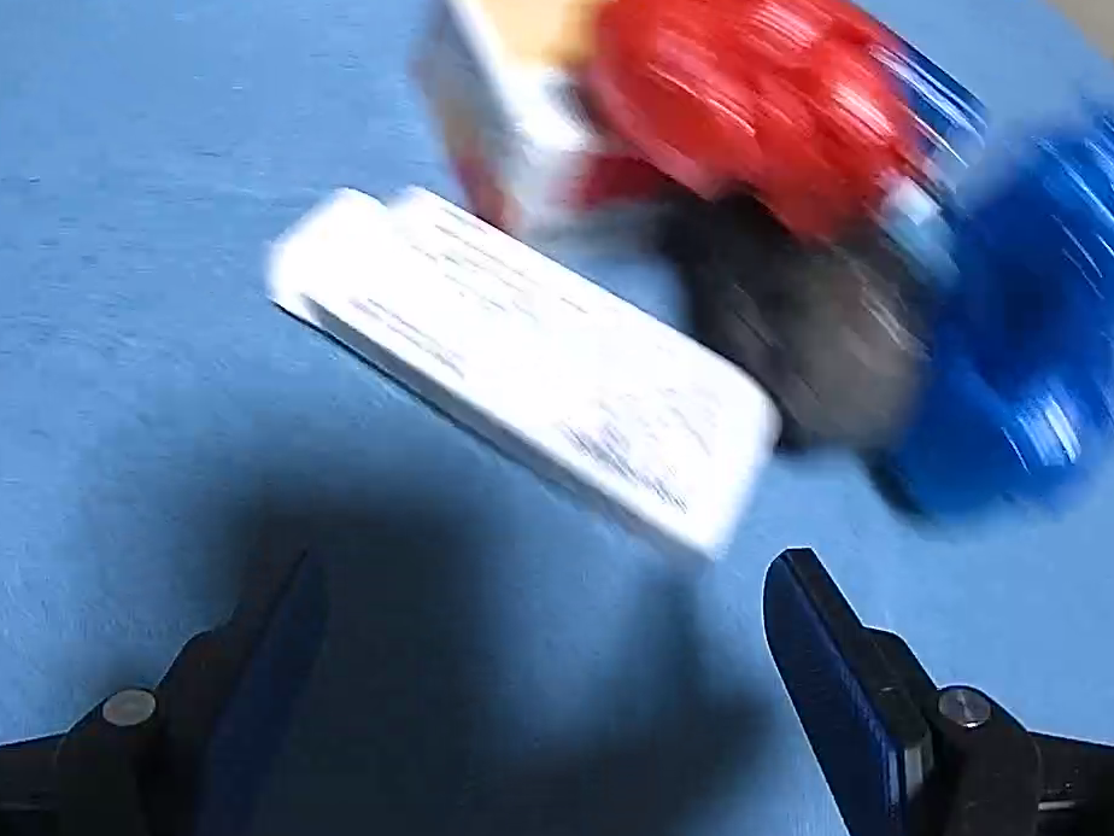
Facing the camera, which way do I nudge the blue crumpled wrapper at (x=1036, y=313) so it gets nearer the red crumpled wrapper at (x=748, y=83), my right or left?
right
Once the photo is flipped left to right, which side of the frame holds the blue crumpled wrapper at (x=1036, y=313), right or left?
left
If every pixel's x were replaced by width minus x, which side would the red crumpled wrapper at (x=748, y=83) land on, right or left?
left
